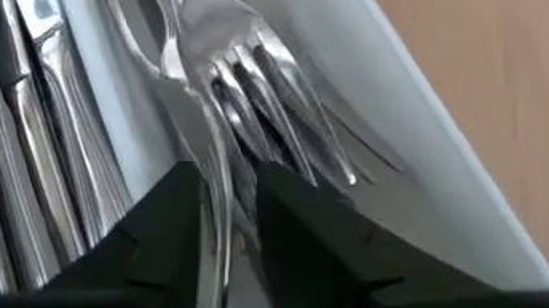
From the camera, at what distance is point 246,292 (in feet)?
0.370

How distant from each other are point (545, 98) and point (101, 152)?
0.124 metres

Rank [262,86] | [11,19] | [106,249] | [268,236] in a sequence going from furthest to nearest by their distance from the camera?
[11,19], [262,86], [268,236], [106,249]

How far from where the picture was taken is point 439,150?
0.336 feet

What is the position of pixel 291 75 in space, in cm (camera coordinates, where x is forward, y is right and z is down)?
(12.1, 0.3, -1.8)

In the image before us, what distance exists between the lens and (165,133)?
121 millimetres

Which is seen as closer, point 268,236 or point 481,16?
point 268,236

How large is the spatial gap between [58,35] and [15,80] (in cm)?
2.0

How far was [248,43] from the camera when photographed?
0.123 m

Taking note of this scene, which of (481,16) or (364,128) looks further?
(481,16)

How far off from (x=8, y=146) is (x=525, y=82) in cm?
15.1

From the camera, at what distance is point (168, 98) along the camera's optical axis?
0.122 metres

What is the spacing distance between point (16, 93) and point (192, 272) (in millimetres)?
96

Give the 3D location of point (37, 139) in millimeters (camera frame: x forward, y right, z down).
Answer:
(143, -70, -4)

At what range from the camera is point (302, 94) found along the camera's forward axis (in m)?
0.120

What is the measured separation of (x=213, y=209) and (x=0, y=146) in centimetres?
7.6

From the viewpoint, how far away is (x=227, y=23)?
12.6 cm

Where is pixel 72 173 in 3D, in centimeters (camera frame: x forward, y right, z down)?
(14.1, -5.7, 0.6)

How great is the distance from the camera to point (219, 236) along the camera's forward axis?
0.360ft

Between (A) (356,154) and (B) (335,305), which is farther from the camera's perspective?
(A) (356,154)

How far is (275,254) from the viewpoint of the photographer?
9.6cm

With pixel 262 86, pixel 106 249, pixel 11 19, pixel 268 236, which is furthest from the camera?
pixel 11 19

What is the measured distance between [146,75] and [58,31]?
4.3 centimetres
